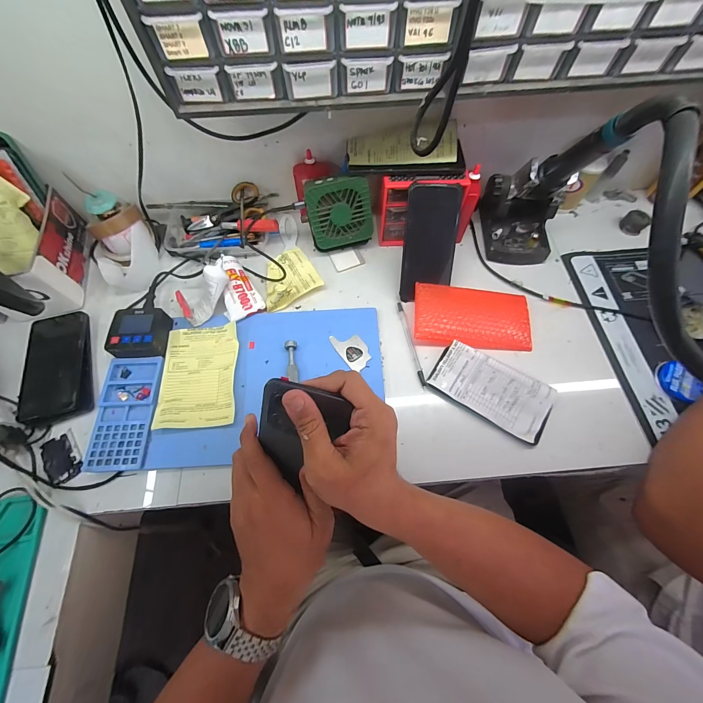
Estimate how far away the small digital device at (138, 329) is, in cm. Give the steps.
Edge pixels: (109, 329), (172, 329)
True size parallel to the image plane ≈ 9.3 cm
Size in pixels = 172 - 109 = 63 px
Focal length ≈ 310 px
Distance from the camera = focal length · true size / size in pixels = 310 · 9.3 / 63 = 45.8 cm
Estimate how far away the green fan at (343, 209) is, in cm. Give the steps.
Edge pixels: (332, 177), (344, 248)
True size parallel to the image plane ≈ 11.7 cm
Size in pixels = √((344 - 332)² + (248 - 177)²) = 72 px
Distance from the camera = focal length · true size / size in pixels = 310 · 11.7 / 72 = 50.4 cm
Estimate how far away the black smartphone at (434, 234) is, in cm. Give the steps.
Edge pixels: (424, 182), (411, 301)
True size parallel to the image plane ≈ 18.2 cm
Size in pixels = √((424 - 411)² + (301 - 182)²) = 120 px
Distance from the camera = focal length · true size / size in pixels = 310 · 18.2 / 120 = 47.0 cm
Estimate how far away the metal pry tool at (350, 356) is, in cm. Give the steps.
Edge pixels: (331, 335), (360, 371)
True size parallel to the image plane ≈ 6.9 cm
Size in pixels = √((360 - 331)² + (371 - 335)²) = 46 px
Distance from the camera = focal length · true size / size in pixels = 310 · 6.9 / 46 = 46.5 cm
